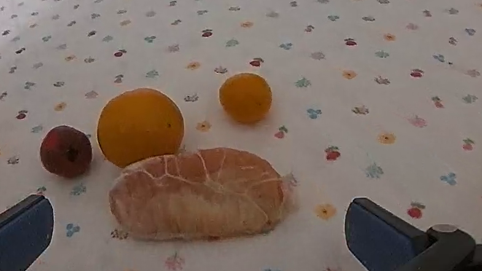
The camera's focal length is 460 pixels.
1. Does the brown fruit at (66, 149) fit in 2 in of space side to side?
yes
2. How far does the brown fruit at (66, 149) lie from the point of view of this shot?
around 20.7 cm
